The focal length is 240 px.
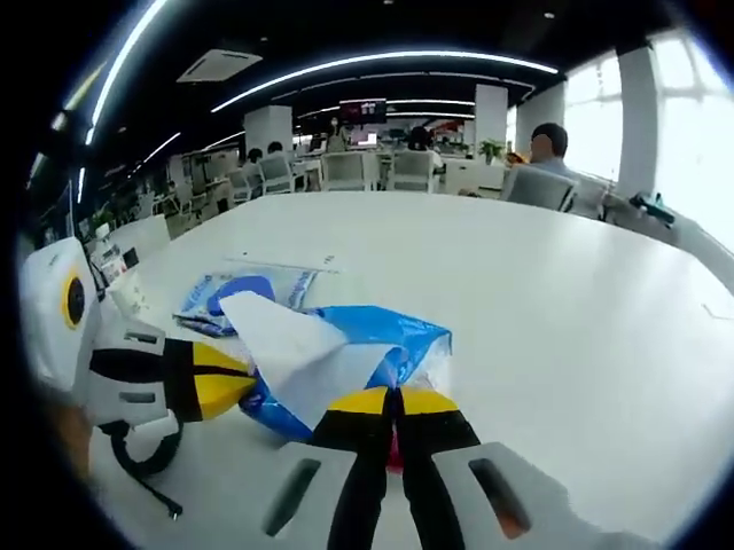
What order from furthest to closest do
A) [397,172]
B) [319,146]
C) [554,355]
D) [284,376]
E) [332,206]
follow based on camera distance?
[319,146] → [397,172] → [332,206] → [554,355] → [284,376]

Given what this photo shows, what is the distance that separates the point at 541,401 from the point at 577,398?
0.04 metres

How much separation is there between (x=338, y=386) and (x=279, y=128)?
18.757 ft

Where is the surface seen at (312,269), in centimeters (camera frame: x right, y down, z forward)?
(-11.9, -1.6, 37.6)

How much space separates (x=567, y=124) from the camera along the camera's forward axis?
2.63m

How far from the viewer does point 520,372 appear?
196 millimetres

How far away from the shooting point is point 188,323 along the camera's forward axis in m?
0.24

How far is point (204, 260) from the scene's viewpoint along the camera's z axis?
1.412ft

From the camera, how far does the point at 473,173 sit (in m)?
2.71

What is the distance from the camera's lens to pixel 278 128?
162.73 inches

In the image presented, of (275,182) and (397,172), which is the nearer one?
(397,172)

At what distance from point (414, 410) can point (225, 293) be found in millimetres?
317

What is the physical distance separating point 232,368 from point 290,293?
156mm

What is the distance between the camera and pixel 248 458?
0.13 meters

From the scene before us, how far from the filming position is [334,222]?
580 millimetres

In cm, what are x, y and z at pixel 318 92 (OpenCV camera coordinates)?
(-155.5, -425.4, 412.8)

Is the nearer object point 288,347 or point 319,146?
point 288,347
